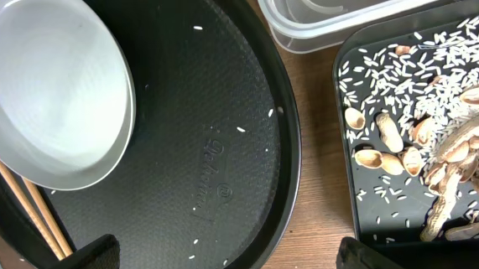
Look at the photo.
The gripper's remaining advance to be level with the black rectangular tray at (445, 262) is 3 in.
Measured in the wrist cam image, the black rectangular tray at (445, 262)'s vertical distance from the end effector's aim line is 4 in down.
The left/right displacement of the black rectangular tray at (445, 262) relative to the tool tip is 7 in to the right.
